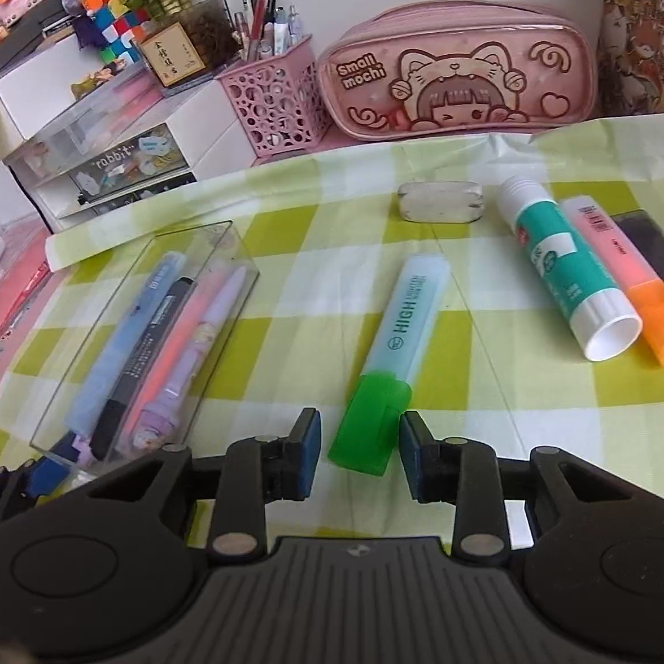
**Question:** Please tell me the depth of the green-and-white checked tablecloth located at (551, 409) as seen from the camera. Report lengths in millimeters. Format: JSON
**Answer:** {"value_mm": 156}

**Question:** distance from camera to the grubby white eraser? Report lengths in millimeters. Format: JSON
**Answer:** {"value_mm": 237}

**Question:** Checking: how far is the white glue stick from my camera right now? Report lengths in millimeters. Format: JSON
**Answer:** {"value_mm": 169}

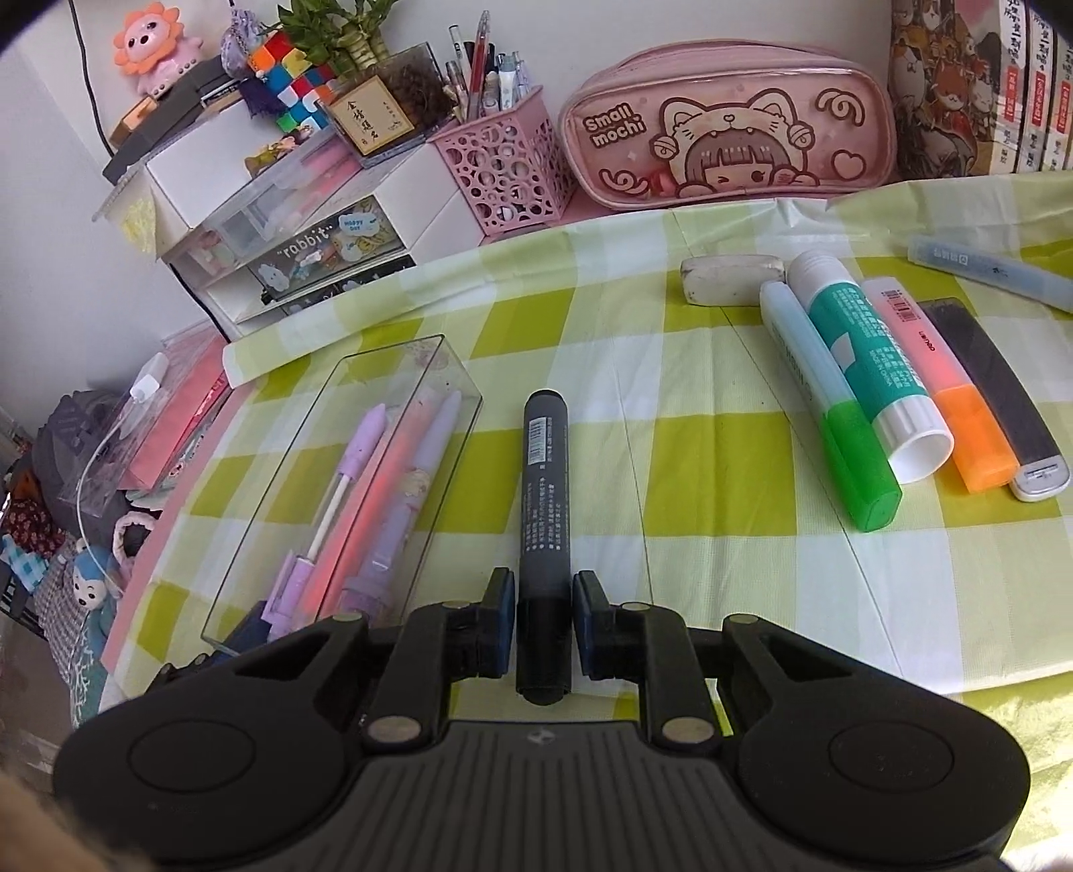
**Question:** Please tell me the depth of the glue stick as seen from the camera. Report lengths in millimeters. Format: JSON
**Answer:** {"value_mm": 146}

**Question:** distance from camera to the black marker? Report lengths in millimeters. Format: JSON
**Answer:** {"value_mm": 186}

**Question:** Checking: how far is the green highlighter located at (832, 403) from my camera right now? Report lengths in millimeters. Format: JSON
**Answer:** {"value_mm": 151}

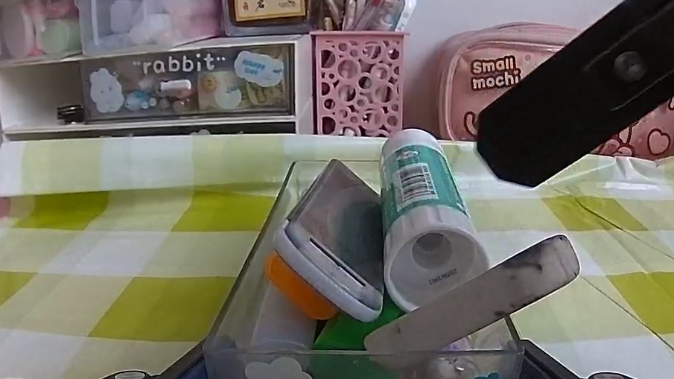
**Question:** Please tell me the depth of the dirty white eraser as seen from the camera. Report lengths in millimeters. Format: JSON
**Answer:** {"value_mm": 113}

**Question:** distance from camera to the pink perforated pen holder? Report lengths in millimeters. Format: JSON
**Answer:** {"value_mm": 426}

